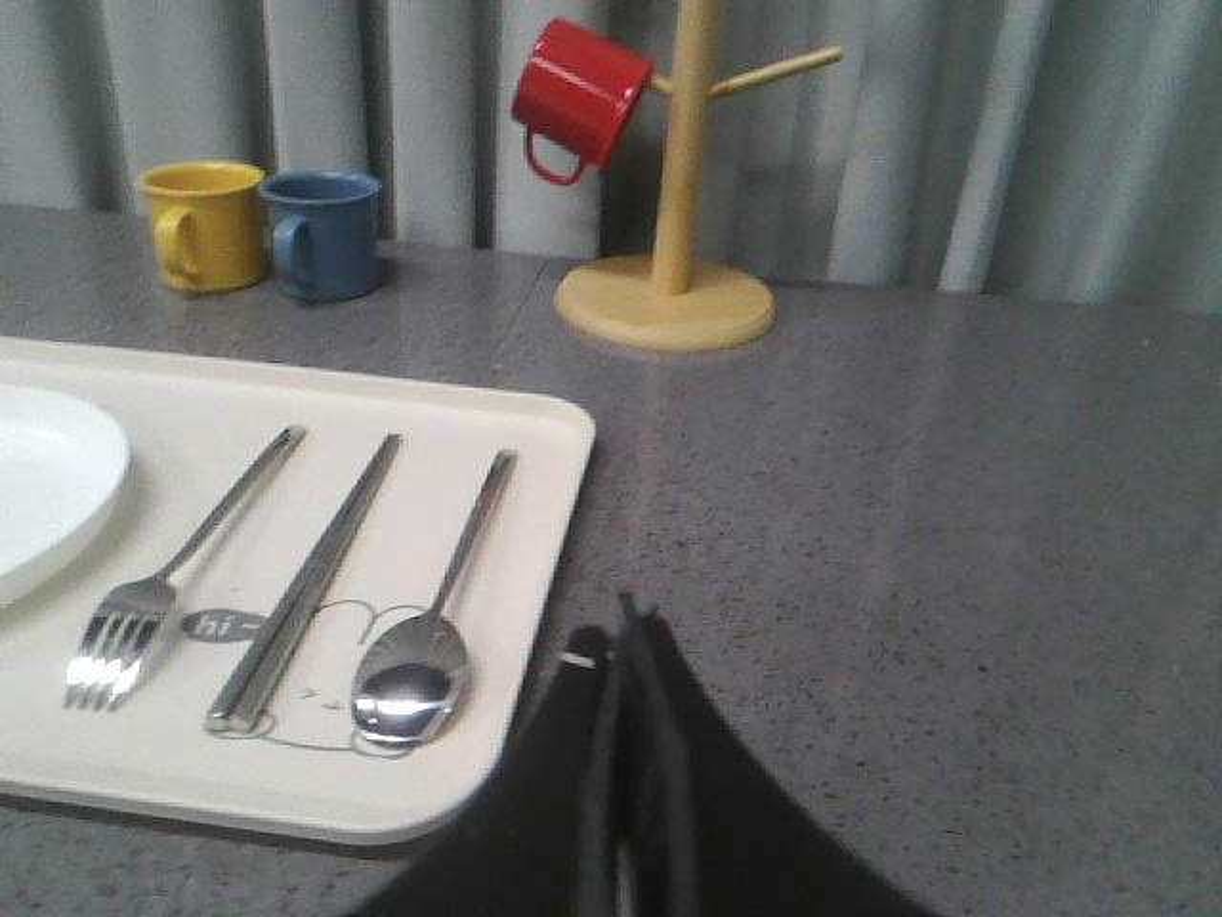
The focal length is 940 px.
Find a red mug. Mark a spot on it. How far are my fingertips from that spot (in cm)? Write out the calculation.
Where the fingertips would meet: pixel (629, 694), depth ≈ 11.7 cm
Red mug: pixel (583, 81), depth ≈ 56.2 cm
Forward = object depth − fingertip depth = 56.2 − 11.7 = 44.5 cm
Right of the fingertips ≈ -1.6 cm
Down from the fingertips ≈ -24.3 cm
Straight-line distance = √(forward² + right² + down²) = √(44.5² + (-1.6)² + (-24.3)²) = 50.7 cm
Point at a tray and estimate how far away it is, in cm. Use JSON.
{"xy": [197, 415], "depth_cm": 47.3}
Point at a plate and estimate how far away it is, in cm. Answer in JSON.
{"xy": [62, 444], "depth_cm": 42.7}
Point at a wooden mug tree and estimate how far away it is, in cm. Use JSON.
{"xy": [663, 300], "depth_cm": 62.6}
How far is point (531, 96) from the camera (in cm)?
56.9
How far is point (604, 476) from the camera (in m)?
0.447
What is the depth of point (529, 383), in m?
0.532
